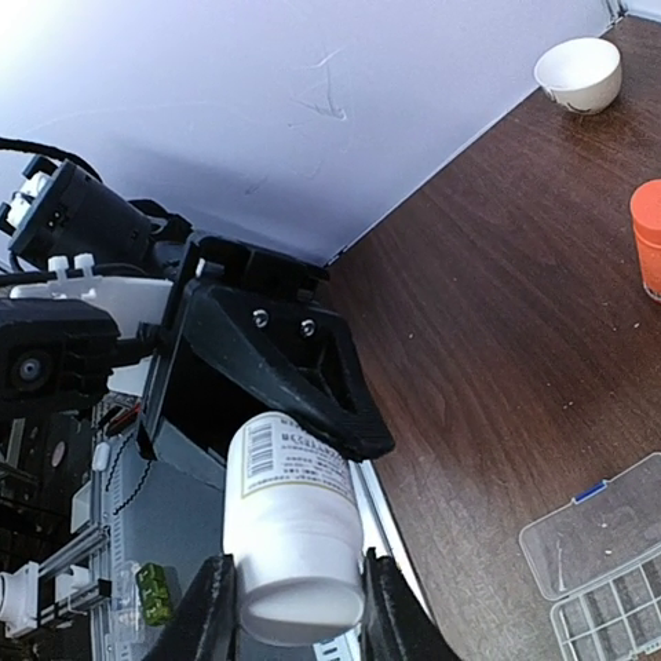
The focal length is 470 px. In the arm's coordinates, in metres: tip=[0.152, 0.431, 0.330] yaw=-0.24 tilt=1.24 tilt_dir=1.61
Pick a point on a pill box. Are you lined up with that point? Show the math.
Pill box: pixel (599, 557)
Going straight down, the gripper lands at: (300, 577)
Error right in the image ≈ 0.040 m
Error up in the image ≈ 0.028 m
Image right, in the arm's axes = (cos(yaw), sin(yaw)) = (cos(-0.24), sin(-0.24)) = (0.971, -0.238)
Image up, in the arm's axes = (-sin(yaw), cos(yaw)) = (0.238, 0.971)
Move = error right × image right + error up × image up = 0.040 × (0.971, -0.238) + 0.028 × (0.238, 0.971) = (0.046, 0.018) m
New position = tip + move = (0.152, 0.431) + (0.046, 0.018) = (0.198, 0.449) m
Distance to move = √(0.046² + 0.018²) = 0.049 m
Lined up (within 0.02 m)? 0.049 ≥ 0.02, so no
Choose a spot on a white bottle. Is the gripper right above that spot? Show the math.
White bottle: pixel (294, 526)
Going straight down, the gripper lands at: (300, 577)
Error right in the image ≈ 0.006 m
Error up in the image ≈ 0.009 m
Image right, in the arm's axes = (cos(yaw), sin(yaw)) = (cos(-0.24), sin(-0.24)) = (0.971, -0.238)
Image up, in the arm's axes = (-sin(yaw), cos(yaw)) = (0.238, 0.971)
Move = error right × image right + error up × image up = 0.006 × (0.971, -0.238) + 0.009 × (0.238, 0.971) = (0.008, 0.007) m
New position = tip + move = (0.152, 0.431) + (0.008, 0.007) = (0.160, 0.438) m
Distance to move = √(0.008² + 0.007²) = 0.011 m
Lined up (within 0.02 m)? 0.011 < 0.02, so yes
